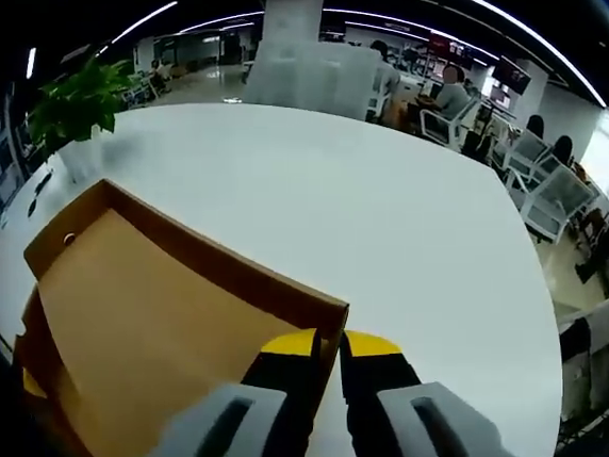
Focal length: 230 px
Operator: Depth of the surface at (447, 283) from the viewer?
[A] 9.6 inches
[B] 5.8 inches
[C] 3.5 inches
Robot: A
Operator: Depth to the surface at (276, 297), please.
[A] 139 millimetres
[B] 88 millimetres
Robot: A
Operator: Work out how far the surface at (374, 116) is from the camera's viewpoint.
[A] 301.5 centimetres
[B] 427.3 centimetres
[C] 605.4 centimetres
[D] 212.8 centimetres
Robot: D
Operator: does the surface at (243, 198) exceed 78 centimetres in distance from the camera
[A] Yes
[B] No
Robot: B
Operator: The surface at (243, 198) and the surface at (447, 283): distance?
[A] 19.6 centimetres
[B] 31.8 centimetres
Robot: B
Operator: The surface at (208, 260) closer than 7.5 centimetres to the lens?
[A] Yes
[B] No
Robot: B
